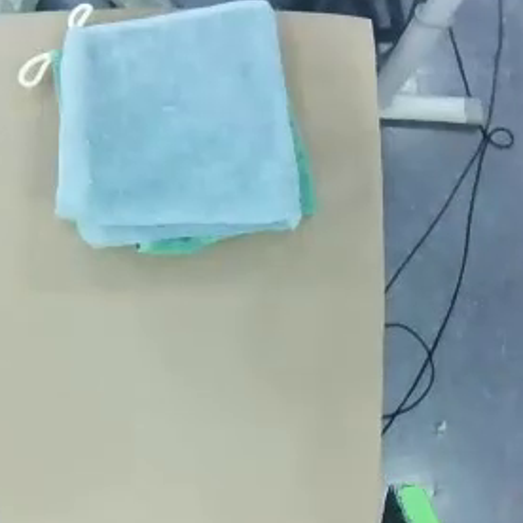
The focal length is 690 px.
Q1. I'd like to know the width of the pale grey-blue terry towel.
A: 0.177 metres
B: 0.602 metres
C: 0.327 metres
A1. A

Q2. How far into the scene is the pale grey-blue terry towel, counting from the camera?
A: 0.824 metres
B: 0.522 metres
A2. B

